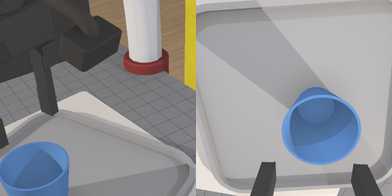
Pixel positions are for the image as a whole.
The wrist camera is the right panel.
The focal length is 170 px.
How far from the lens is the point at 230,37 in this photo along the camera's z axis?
0.23 m

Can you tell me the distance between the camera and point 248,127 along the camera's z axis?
0.879 ft

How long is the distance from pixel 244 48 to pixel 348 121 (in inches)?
6.55

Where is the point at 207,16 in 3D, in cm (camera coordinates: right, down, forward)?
(-10.9, -10.3, 21.9)

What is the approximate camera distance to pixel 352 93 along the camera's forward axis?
24.2cm

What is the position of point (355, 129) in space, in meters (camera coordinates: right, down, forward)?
(0.068, 0.035, 0.182)

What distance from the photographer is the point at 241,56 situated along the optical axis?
0.23 metres

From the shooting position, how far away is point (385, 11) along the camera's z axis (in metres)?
0.20

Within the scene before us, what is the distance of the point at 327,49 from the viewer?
0.22 m

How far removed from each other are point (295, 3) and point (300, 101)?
0.391ft

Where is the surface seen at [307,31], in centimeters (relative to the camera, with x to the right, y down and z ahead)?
(1.8, -8.7, 21.8)

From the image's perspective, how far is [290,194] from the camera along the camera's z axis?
0.31 meters

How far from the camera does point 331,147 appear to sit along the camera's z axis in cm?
20.6

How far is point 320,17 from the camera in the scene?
0.21m

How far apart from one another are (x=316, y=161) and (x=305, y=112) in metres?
0.08

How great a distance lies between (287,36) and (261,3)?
4.8 cm
